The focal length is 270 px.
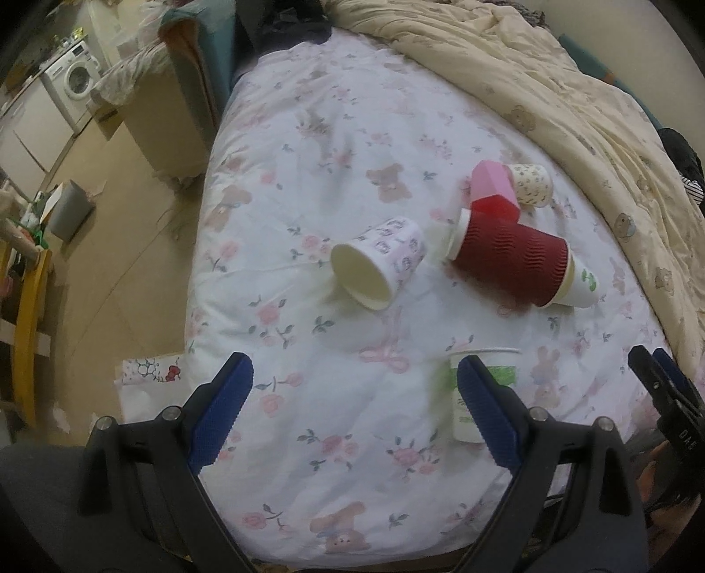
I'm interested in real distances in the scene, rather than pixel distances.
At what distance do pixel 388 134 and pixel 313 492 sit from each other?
0.445 m

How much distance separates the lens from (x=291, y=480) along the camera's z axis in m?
0.179

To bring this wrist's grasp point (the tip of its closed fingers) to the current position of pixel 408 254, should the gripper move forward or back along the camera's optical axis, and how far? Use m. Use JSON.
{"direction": "forward", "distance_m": 0.097}

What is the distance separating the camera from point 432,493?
188 mm

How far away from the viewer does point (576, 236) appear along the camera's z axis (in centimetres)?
32.1

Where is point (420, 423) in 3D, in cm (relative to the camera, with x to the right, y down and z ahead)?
(6.1, 12.9, 22.1)

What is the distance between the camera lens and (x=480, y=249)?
0.246 m

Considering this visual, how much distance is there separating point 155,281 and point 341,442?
84.9cm

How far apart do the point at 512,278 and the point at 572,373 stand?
16.6 cm

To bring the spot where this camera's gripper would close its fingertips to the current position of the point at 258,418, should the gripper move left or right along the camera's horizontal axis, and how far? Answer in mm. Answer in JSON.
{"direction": "left", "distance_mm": 79}

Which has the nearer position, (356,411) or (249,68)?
(356,411)

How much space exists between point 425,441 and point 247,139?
415 mm

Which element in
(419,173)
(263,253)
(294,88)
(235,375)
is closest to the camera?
(235,375)

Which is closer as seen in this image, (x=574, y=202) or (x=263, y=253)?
(x=263, y=253)

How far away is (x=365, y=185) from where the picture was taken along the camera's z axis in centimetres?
31.7

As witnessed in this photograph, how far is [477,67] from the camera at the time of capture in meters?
0.386

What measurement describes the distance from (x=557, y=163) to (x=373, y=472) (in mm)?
571

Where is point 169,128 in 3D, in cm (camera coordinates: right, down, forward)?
(-51.7, -43.1, 53.8)

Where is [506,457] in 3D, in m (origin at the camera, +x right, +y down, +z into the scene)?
(0.047, 0.054, 0.062)

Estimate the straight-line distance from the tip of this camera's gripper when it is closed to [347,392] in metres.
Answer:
0.112

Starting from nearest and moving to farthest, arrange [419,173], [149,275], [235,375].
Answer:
[235,375] → [419,173] → [149,275]

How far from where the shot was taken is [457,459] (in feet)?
0.676

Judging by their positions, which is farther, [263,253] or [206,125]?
[206,125]

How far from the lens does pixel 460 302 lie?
27.4 centimetres

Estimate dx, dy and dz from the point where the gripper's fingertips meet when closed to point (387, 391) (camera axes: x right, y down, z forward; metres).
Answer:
(0.030, 0.063, 0.100)

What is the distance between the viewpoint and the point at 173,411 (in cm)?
6.8

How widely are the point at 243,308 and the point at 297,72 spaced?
44.8 cm
